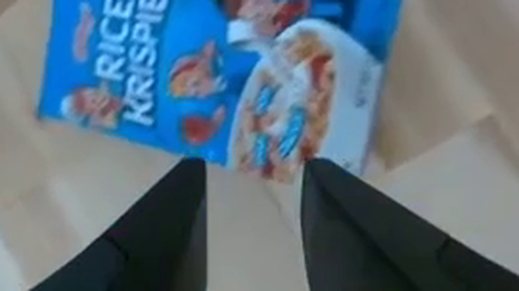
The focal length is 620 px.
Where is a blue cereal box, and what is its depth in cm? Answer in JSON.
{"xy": [217, 56], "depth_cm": 21.0}
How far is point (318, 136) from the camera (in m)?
0.201
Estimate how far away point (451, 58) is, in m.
0.227
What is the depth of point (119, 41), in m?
0.223
